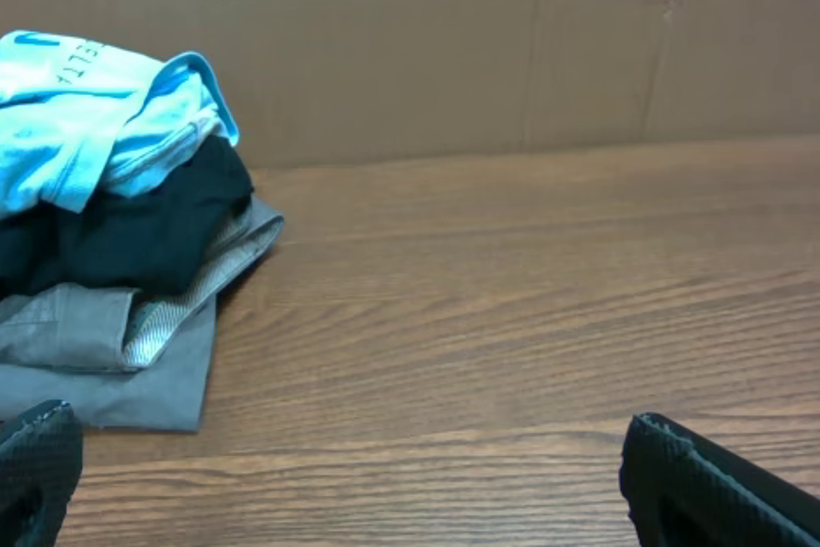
The black fabric at (134,241), left of the hand or right of it? Format: JSON Answer: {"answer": "left"}
How far does the TCP still need to travel forward to reach the level of the black fabric at (134,241)? I need it in mm. Format: JSON Answer: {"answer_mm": 215}
